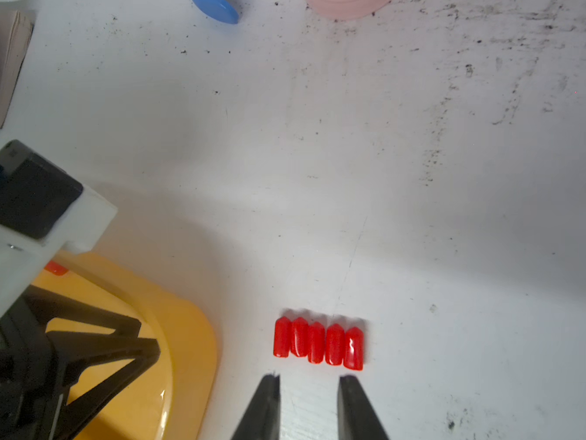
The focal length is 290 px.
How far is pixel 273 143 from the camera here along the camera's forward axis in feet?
0.77

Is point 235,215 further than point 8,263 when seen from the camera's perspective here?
Yes

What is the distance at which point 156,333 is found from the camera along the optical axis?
16.7 cm

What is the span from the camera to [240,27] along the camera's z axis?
0.865 feet

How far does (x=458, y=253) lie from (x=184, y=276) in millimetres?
206

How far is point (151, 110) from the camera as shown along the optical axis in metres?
0.28

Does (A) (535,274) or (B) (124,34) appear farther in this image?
(B) (124,34)

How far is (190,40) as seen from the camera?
0.921 feet

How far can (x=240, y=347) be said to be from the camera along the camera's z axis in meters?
0.22

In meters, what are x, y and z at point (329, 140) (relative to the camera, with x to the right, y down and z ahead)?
(0.028, -0.056, 0.222)

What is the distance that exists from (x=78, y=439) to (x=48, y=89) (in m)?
0.33

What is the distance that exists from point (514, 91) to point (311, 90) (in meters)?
0.14

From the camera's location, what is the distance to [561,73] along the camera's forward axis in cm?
17.9

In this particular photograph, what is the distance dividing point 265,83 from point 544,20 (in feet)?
0.64

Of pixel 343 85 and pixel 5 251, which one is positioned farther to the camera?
pixel 343 85

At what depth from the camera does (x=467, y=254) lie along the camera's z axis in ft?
0.59

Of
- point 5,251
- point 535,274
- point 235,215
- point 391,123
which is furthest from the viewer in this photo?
point 235,215

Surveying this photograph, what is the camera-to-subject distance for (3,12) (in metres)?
0.35

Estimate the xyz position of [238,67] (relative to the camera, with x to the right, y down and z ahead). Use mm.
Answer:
(-46, -123, 258)

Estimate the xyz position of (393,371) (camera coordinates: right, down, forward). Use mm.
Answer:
(65, 90, 185)

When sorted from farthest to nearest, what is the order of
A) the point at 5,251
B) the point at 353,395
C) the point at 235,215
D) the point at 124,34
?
the point at 124,34, the point at 235,215, the point at 5,251, the point at 353,395

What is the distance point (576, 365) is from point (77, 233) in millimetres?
270
